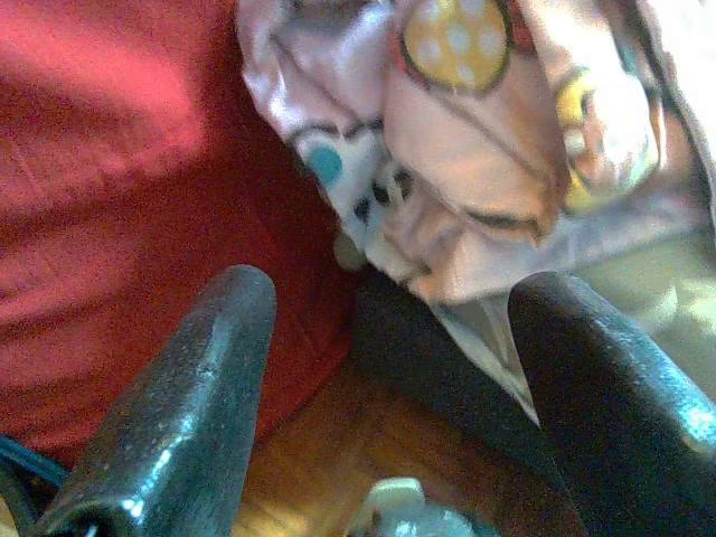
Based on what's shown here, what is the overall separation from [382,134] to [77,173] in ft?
0.57

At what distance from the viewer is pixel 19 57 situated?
189mm

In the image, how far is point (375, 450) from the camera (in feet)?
1.97

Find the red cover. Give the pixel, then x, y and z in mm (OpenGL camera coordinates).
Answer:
[122, 191], at (-137, 45, -263)

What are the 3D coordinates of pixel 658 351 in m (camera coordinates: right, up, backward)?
(0.047, -0.013, -0.069)

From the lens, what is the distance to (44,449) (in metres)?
0.34

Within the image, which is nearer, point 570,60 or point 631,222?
point 570,60

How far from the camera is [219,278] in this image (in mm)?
96

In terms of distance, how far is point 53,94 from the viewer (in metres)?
0.20

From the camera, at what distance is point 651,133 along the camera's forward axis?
22.1cm

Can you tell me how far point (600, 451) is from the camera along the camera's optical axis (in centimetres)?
6.9

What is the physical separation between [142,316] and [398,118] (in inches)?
9.27

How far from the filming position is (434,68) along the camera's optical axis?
26.1 cm

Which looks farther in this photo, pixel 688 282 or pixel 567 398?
pixel 688 282

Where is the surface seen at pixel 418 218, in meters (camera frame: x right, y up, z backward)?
(0.043, 0.034, -0.307)

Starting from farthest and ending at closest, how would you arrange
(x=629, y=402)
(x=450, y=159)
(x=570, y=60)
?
(x=450, y=159) → (x=570, y=60) → (x=629, y=402)

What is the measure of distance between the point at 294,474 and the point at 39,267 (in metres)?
0.44

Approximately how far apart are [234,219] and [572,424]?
12.69 inches
